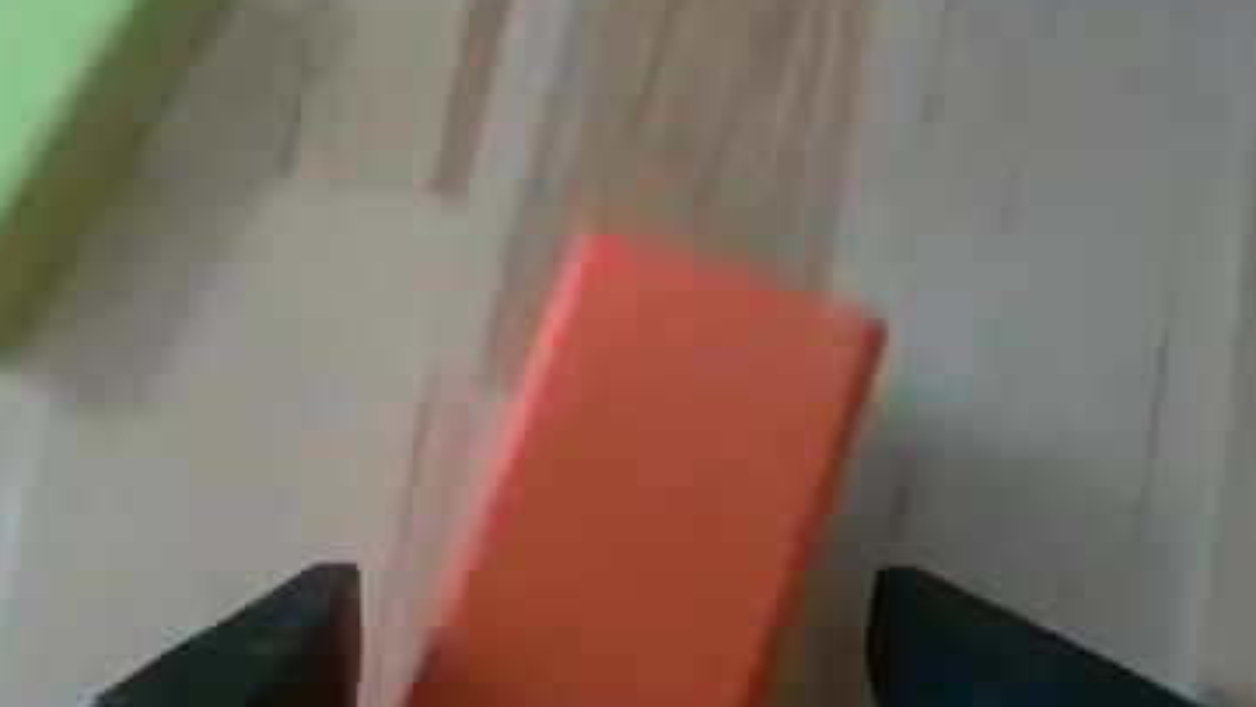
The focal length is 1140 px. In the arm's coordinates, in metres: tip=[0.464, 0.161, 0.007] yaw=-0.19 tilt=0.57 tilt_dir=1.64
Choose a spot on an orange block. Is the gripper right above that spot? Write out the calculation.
Orange block: pixel (589, 680)
Where the gripper would land: (636, 624)
Gap right in the image: about -0.003 m
Gap up in the image: about -0.006 m
Image right, in the arm's axes = (cos(yaw), sin(yaw)) = (cos(-0.19), sin(-0.19)) = (0.982, -0.189)
Image up, in the arm's axes = (-sin(yaw), cos(yaw)) = (0.189, 0.982)
Move = gap right * image right + gap up * image up = -0.003 * (0.982, -0.189) + (-0.006) * (0.189, 0.982) = (-0.004, -0.005) m
Goal = tip + move = (0.464, 0.161) + (-0.004, -0.005) = (0.460, 0.156) m
Distance to move = sqrt((-0.004)^2 + (-0.005)^2) = 0.006 m
Lined up (within 0.02 m)? 0.006 < 0.02, so yes
